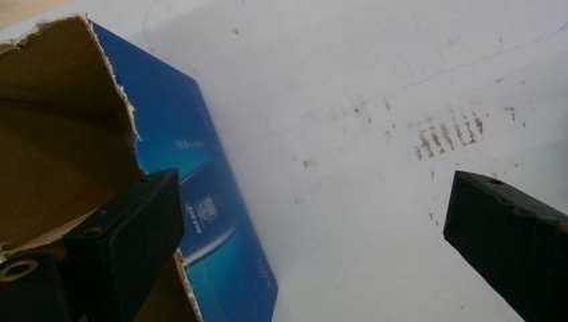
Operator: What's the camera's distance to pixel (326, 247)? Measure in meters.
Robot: Close to 0.319 meters.
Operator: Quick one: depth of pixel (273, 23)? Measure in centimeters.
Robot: Looks like 29.9 centimeters.
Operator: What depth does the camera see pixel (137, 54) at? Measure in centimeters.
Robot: 19.3 centimeters from the camera.
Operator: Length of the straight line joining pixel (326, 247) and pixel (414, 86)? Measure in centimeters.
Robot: Close to 19.3 centimeters.
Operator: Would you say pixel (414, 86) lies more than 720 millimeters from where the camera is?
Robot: No.
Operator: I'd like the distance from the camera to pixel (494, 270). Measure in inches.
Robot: 2.9 inches, roughly.
